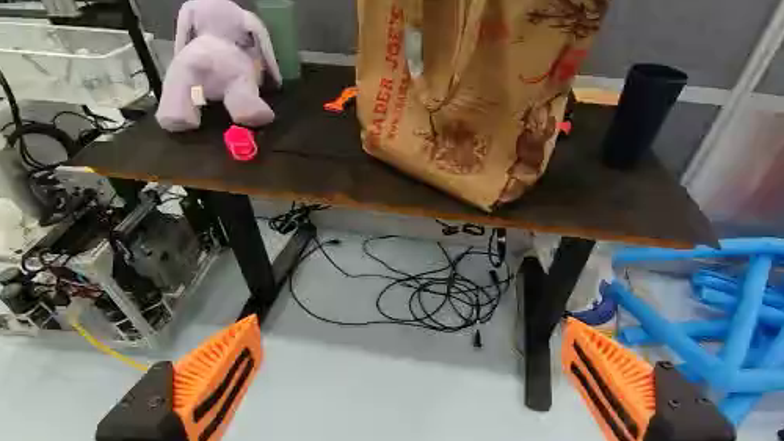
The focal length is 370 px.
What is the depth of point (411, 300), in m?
1.281
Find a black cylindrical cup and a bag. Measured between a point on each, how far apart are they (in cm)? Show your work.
Black cylindrical cup: at (651, 93), depth ≈ 59.4 cm
Bag: at (472, 47), depth ≈ 48.3 cm
Offset in the image plane ≈ 30.4 cm
Depth offset = 59.4 - 48.3 = 11.1 cm
Distance = sqrt(offset in the image plane^2 + depth offset^2) = sqrt(30.4^2 + 11.1^2) = 32.4 cm
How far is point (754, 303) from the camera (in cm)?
107.4
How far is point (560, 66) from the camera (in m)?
0.450
